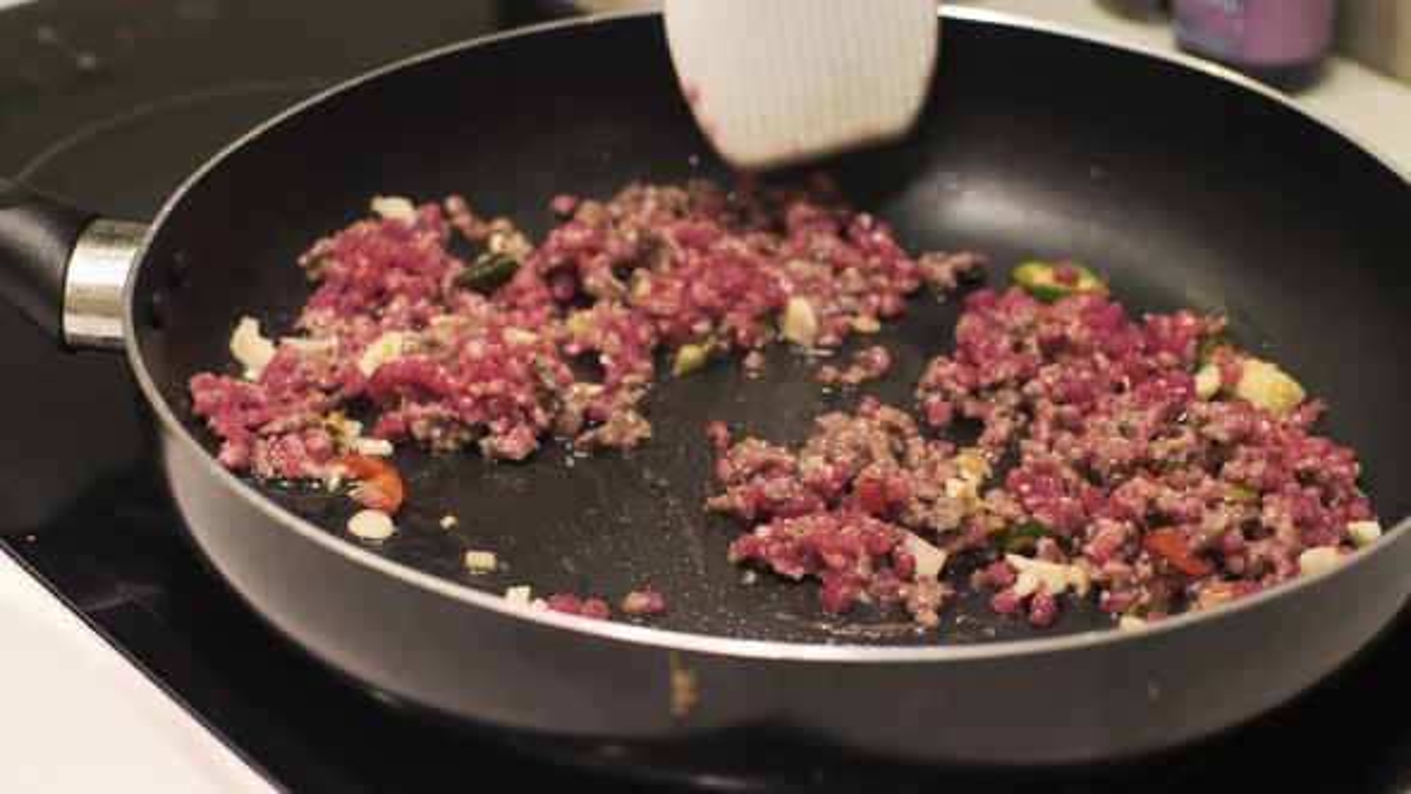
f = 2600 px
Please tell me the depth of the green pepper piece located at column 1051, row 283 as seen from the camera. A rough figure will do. The range from the camera to the green pepper piece located at column 1051, row 283 is 55 cm.
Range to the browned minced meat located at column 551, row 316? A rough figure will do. The z-distance from the camera to the browned minced meat located at column 551, row 316 is 55 cm.
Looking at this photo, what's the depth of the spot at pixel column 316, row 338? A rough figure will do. The camera is separated from the spot at pixel column 316, row 338 by 54 cm.
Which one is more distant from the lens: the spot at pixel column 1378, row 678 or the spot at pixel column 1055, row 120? Of the two, the spot at pixel column 1378, row 678 and the spot at pixel column 1055, row 120, the farther is the spot at pixel column 1055, row 120.
